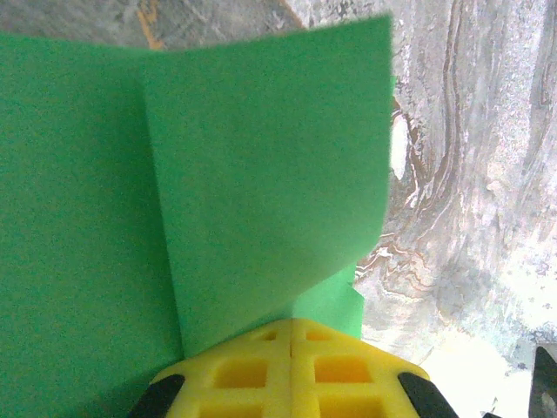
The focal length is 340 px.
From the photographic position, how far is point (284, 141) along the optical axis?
6.5cm

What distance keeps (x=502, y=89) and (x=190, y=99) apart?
158mm

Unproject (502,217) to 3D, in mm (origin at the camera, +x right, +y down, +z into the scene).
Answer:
(147, 5, 226)

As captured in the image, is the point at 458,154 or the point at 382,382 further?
the point at 458,154

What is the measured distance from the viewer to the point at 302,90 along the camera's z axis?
0.06 m

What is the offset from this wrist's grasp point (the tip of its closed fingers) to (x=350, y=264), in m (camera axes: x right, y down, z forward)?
(0.018, -0.019, 0.006)

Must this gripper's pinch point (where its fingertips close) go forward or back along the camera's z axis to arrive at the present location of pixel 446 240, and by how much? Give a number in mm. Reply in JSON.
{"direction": "forward", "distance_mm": 70}

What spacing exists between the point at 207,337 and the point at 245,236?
0.02m

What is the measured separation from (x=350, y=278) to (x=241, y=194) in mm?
59

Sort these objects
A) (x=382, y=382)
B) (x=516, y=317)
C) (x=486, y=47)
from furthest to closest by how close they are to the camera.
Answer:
(x=516, y=317) → (x=486, y=47) → (x=382, y=382)

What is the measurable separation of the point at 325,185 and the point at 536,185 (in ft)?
0.91

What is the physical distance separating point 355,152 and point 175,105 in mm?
44

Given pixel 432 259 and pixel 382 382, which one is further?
pixel 432 259

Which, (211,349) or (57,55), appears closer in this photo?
(57,55)

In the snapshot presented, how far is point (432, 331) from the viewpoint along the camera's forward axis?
0.636 ft

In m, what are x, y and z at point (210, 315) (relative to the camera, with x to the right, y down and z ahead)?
(-0.015, 0.022, 0.070)

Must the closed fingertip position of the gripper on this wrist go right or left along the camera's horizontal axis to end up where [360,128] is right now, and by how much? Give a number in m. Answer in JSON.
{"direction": "right", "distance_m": 0.017}

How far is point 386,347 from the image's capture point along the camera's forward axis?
5.95 inches

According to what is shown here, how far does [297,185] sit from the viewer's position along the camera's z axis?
7.1 cm

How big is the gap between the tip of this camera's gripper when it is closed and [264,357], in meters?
0.02

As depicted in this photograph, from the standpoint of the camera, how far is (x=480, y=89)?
138 millimetres

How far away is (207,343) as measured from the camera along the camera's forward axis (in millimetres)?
72

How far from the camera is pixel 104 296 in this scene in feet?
0.18

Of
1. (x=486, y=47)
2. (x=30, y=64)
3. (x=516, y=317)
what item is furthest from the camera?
(x=516, y=317)

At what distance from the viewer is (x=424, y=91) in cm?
10.7

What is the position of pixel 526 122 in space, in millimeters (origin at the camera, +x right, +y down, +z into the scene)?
(143, -51, 198)

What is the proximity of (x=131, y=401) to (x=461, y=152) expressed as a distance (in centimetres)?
14.4
